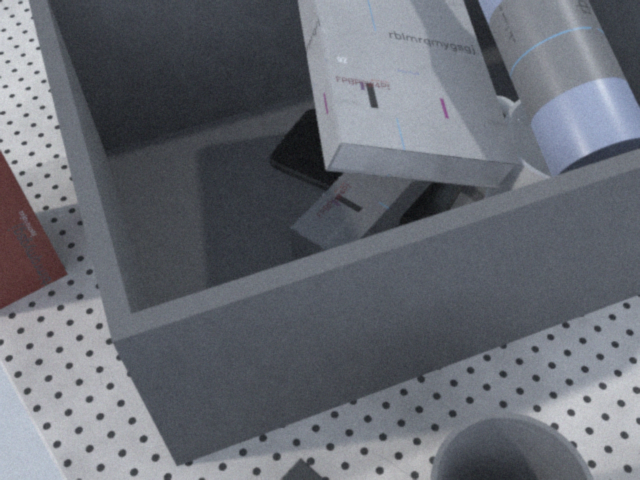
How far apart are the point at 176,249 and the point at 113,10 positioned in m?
0.182

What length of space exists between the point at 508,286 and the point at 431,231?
0.103 metres

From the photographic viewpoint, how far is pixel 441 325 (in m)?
0.459

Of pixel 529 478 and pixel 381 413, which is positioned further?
pixel 381 413

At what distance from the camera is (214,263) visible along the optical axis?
1.857 feet

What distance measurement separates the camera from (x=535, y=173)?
18.66 inches

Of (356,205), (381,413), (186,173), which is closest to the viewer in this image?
(381,413)

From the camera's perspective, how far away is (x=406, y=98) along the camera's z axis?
47.6 centimetres

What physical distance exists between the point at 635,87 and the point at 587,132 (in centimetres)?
15.0

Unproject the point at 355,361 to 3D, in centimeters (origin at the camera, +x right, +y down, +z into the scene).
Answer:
(2.2, 7.5, 45.4)

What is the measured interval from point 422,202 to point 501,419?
241 millimetres

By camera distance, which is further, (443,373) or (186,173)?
(186,173)

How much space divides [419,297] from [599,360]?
17.7 cm

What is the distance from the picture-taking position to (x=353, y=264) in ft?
1.197

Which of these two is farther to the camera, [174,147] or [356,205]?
[174,147]

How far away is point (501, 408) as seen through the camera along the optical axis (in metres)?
0.497

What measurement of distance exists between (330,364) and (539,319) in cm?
16.2

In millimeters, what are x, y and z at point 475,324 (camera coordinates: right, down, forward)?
(101, 55, 478)

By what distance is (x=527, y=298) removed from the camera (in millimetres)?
476

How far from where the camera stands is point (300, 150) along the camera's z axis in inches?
24.48

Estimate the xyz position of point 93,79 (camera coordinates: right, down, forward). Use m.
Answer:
(-0.176, -0.125, 0.575)

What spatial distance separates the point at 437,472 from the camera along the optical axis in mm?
363

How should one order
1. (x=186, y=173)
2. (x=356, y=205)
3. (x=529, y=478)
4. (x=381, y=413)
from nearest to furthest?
(x=529, y=478) < (x=381, y=413) < (x=356, y=205) < (x=186, y=173)
